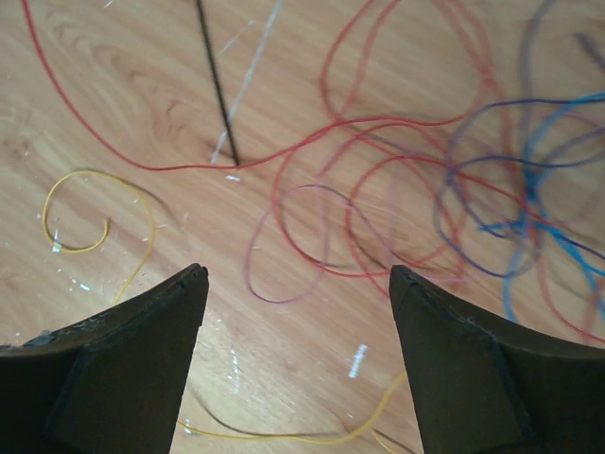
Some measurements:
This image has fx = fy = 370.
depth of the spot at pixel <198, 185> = 27 cm
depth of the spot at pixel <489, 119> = 23 cm
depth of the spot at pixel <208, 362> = 28 cm
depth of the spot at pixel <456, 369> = 9 cm
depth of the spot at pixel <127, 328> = 8 cm
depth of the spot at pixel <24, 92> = 29 cm
